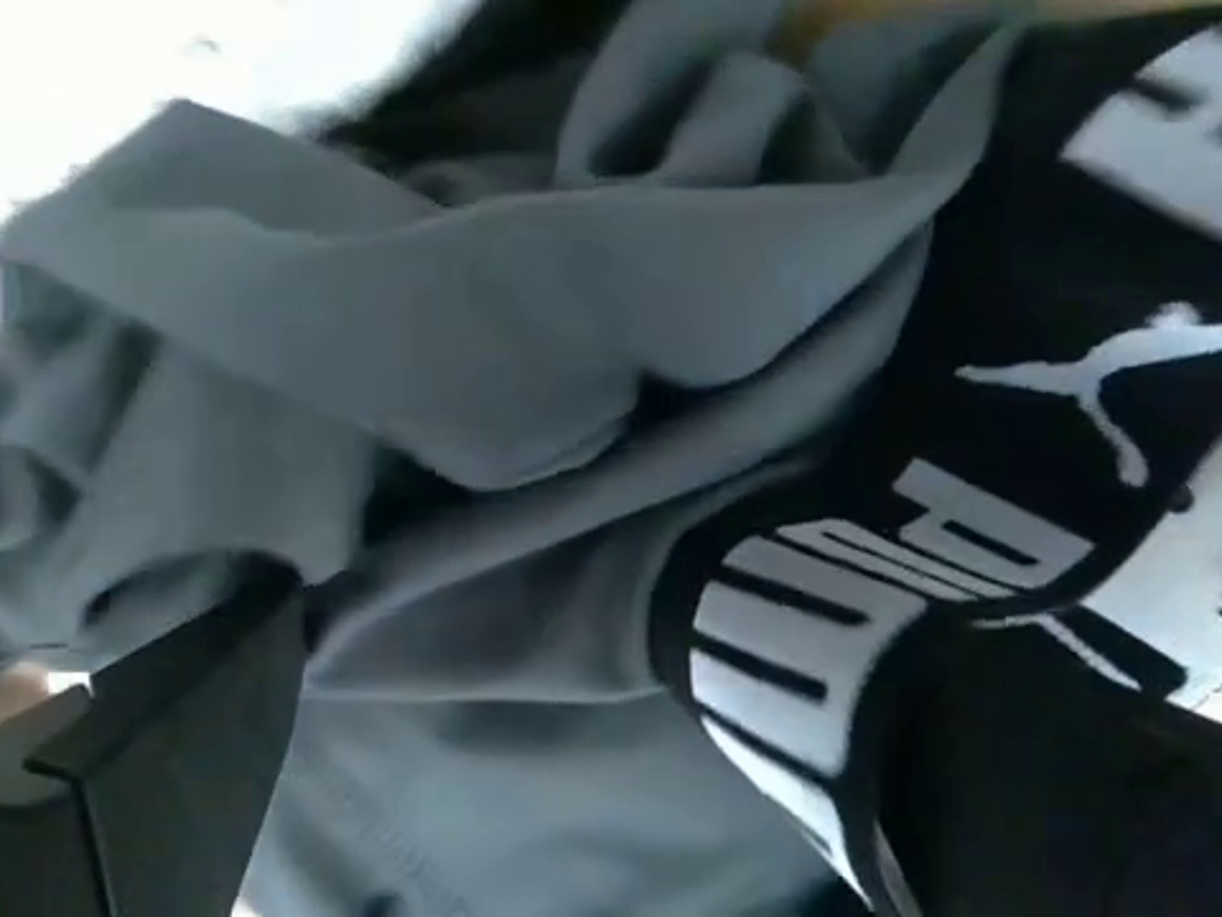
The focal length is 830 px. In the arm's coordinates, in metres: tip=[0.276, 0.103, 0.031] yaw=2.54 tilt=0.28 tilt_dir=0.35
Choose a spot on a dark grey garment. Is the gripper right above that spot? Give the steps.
Dark grey garment: pixel (563, 322)
Where the gripper would land: (572, 599)
Error right in the image ≈ -0.004 m
Error up in the image ≈ 0.036 m
Image right, in the arm's axes = (cos(yaw), sin(yaw)) = (cos(2.54), sin(2.54)) = (-0.824, 0.566)
Image up, in the arm's axes = (-sin(yaw), cos(yaw)) = (-0.566, -0.824)
Move = error right · image right + error up · image up = -0.004 · (-0.824, 0.566) + 0.036 · (-0.566, -0.824) = (-0.017, -0.032) m
Goal = tip + move = (0.276, 0.103) + (-0.017, -0.032) = (0.259, 0.071) m
Distance to move = √((-0.017)² + (-0.032)²) = 0.036 m
Lined up (within 0.02 m)? 0.036 ≥ 0.02, so no
